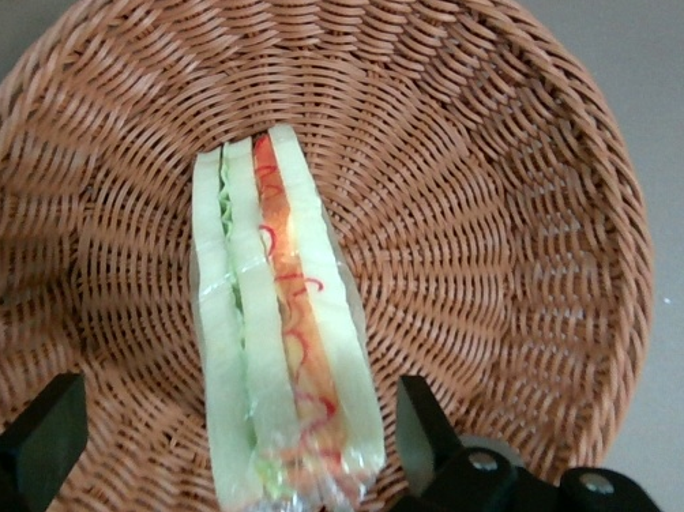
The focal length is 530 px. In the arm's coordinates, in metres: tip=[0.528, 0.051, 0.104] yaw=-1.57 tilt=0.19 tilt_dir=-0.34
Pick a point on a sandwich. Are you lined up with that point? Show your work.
Sandwich: pixel (274, 316)
Going straight down, the gripper lands at: (245, 383)
Error right in the picture ≈ 0.009 m
Error up in the picture ≈ 0.019 m
Picture right, in the arm's axes = (cos(yaw), sin(yaw)) = (cos(-1.57), sin(-1.57)) = (0.001, -1.000)
Picture up, in the arm's axes = (-sin(yaw), cos(yaw)) = (1.000, 0.001)
Move = error right × picture right + error up × picture up = 0.009 × (0.001, -1.000) + 0.019 × (1.000, 0.001) = (0.019, -0.009) m
Goal = tip + move = (0.528, 0.051) + (0.019, -0.009) = (0.547, 0.042) m
Length of the move = √(0.019² + (-0.009)²) = 0.021 m
Lined up (within 0.02 m)? 0.021 ≥ 0.02, so no
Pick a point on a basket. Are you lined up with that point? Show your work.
Basket: pixel (499, 153)
Going straight down, the gripper lands at: (245, 383)
Error right in the picture ≈ 0.123 m
Error up in the picture ≈ 0.083 m
Picture right, in the arm's axes = (cos(yaw), sin(yaw)) = (cos(-1.57), sin(-1.57)) = (0.001, -1.000)
Picture up, in the arm's axes = (-sin(yaw), cos(yaw)) = (1.000, 0.001)
Move = error right × picture right + error up × picture up = 0.123 × (0.001, -1.000) + 0.083 × (1.000, 0.001) = (0.083, -0.123) m
Goal = tip + move = (0.528, 0.051) + (0.083, -0.123) = (0.611, -0.072) m
Length of the move = √(0.083² + (-0.123)²) = 0.148 m
Lined up (within 0.02 m)? 0.148 ≥ 0.02, so no
